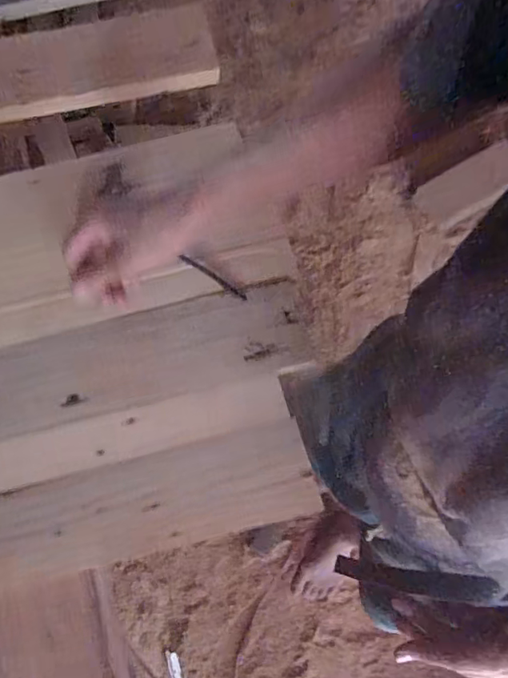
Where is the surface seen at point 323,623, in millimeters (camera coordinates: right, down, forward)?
(153, 670, 1122)

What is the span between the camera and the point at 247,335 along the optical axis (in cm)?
57.8

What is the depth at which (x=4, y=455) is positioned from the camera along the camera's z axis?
1.581 ft

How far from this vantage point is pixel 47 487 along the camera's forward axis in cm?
47.6

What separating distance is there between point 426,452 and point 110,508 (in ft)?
0.990

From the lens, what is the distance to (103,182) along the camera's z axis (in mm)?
612

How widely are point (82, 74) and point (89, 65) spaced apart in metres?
0.015

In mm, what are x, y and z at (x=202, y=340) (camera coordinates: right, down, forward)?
(-63, 10, 566)

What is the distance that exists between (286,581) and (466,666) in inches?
28.88

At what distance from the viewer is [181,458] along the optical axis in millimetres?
511

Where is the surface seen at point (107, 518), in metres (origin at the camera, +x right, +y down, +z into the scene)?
(-0.150, 0.184, 0.473)

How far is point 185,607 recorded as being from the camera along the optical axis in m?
1.079

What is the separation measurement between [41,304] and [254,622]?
0.932 m

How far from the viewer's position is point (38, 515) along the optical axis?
1.515 ft

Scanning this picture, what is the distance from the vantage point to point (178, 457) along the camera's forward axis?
51.2cm

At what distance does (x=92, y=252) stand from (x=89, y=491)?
0.233 metres

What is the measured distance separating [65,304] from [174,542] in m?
0.285

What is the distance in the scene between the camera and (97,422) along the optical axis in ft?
1.678
